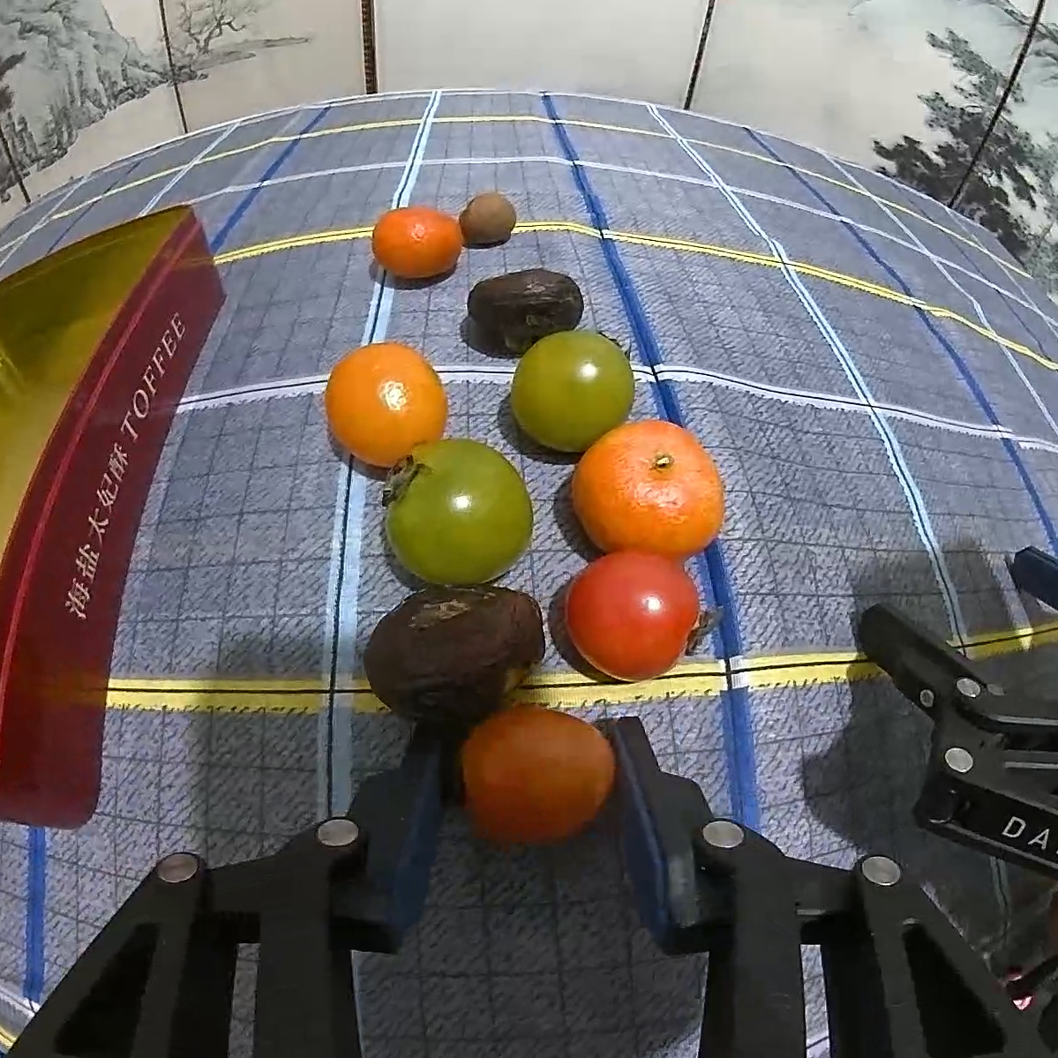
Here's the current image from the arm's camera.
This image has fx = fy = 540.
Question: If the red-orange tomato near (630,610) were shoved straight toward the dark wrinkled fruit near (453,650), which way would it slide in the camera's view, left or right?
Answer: left

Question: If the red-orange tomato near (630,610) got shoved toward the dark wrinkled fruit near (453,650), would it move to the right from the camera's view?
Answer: no

